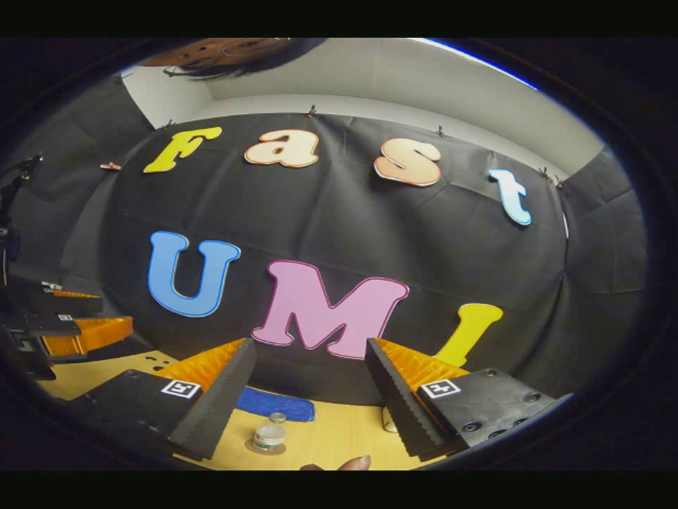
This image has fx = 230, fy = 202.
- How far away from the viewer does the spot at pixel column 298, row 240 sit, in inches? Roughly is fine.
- 25 in
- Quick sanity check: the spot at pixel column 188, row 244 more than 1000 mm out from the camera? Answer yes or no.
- No
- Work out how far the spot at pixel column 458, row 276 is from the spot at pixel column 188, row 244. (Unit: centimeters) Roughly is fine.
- 82 cm
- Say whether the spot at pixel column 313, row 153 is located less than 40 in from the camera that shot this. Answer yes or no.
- Yes
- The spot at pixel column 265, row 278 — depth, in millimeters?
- 635 mm
